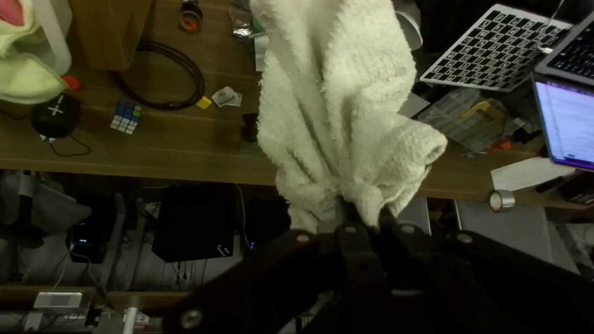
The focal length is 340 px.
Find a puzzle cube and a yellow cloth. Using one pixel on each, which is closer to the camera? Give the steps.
Puzzle cube: at (126, 116), depth ≈ 89.2 cm
Yellow cloth: at (22, 79), depth ≈ 37.9 cm
Depths: 37.9 < 89.2
Answer: yellow cloth
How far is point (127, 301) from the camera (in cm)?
239.4
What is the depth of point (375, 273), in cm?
9.4
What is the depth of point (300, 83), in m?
0.164
